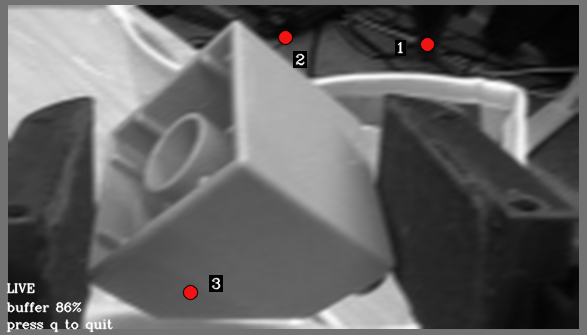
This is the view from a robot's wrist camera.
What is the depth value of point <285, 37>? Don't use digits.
One hundred ninety centimetres
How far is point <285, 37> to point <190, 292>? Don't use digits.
One hundred eighty-four centimetres
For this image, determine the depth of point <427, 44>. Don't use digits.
One hundred ninety-three centimetres
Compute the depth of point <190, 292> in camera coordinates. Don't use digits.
Ten centimetres
